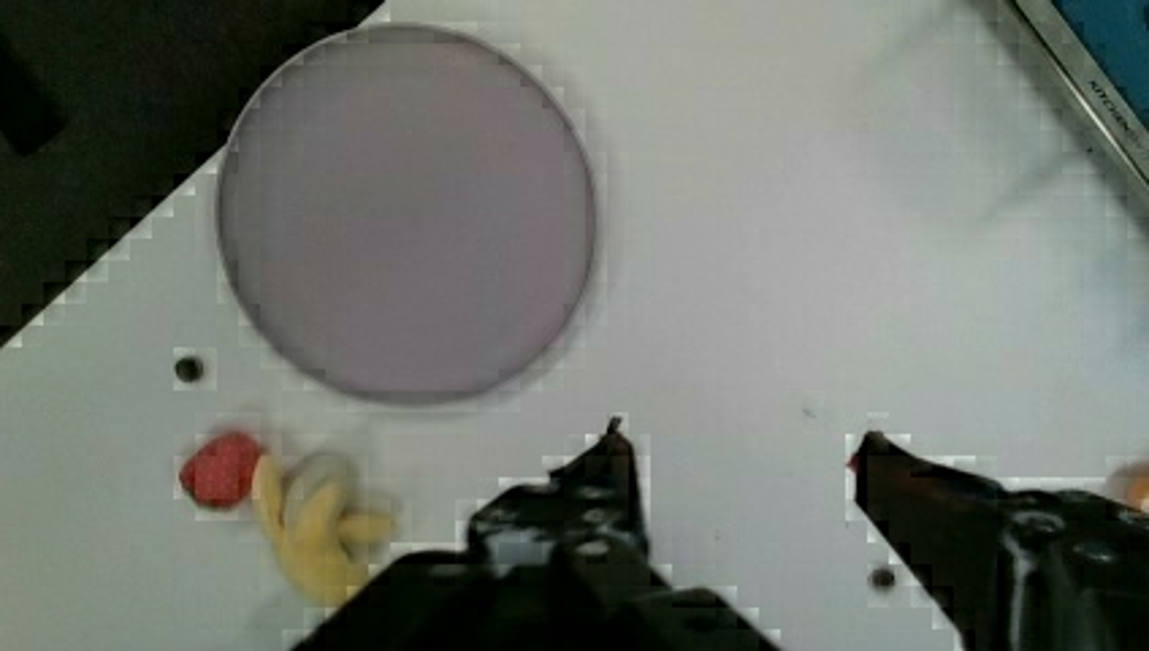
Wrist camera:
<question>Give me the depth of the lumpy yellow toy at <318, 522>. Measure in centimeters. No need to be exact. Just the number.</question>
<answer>53</answer>
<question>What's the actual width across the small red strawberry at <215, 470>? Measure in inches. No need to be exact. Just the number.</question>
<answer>2</answer>
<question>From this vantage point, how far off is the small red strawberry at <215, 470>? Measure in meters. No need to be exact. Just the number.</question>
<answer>0.54</answer>
